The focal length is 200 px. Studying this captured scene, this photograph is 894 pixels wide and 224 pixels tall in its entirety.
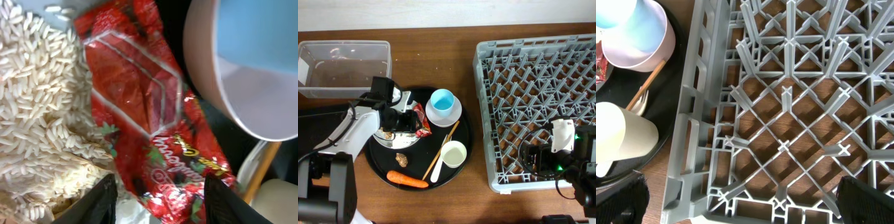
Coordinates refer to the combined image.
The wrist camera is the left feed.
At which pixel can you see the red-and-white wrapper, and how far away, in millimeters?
(148, 112), 101 millimeters

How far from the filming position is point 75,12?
0.103 meters

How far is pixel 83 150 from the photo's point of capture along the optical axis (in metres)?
0.107

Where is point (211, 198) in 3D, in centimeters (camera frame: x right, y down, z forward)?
(2.6, 3.5, 8.0)

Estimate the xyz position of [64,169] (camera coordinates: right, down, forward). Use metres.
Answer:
(-0.042, 0.029, 0.104)

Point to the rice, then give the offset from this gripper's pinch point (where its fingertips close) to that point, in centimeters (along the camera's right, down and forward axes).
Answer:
[13,93], offset (-6.4, -4.2, -0.5)

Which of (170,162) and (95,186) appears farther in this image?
(170,162)

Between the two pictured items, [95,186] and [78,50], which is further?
[78,50]

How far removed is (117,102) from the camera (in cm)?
10.0

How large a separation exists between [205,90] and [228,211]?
0.066 m

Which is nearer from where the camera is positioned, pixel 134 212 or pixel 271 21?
pixel 271 21

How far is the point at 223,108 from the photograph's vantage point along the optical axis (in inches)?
4.07

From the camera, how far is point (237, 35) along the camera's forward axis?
104mm

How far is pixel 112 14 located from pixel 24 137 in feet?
0.228

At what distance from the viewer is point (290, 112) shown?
0.418 ft

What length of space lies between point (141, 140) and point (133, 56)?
0.139 feet

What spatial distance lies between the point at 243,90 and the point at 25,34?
13.5 cm

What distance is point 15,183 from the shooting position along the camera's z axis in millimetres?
91

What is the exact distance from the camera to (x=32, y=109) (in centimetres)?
9.3
